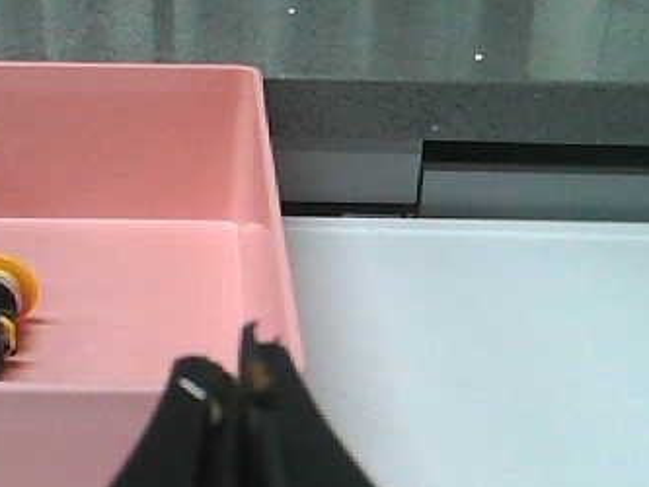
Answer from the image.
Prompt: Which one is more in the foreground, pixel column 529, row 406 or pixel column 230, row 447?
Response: Pixel column 230, row 447

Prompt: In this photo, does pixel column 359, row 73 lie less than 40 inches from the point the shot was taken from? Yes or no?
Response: Yes

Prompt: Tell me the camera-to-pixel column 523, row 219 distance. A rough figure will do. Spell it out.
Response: Twenty-five inches

